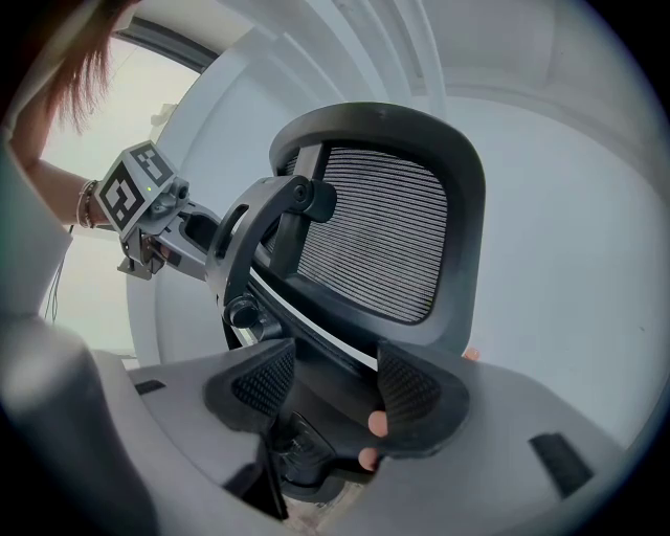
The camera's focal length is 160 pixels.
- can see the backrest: Yes
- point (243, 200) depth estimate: 10.8cm
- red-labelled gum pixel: Not in the image
